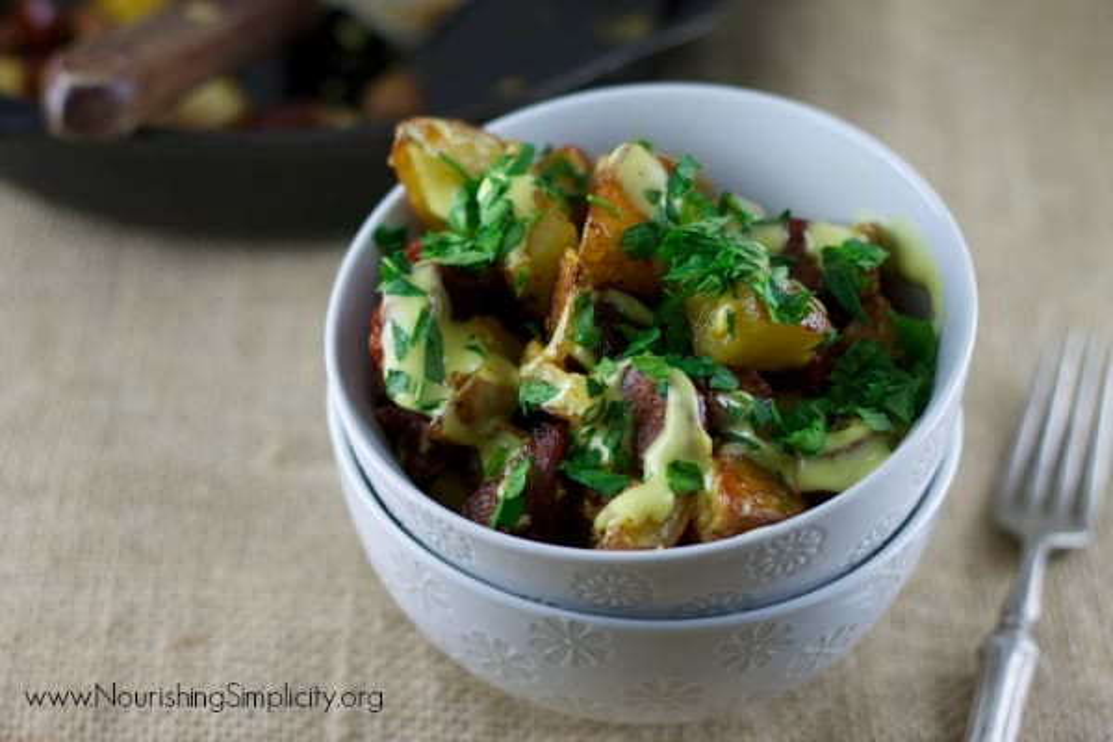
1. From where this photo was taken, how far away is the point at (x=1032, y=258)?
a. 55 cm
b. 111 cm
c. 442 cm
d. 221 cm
a
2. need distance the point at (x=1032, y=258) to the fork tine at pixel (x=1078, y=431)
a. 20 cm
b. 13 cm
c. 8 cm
c
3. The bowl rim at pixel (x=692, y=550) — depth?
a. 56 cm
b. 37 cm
b
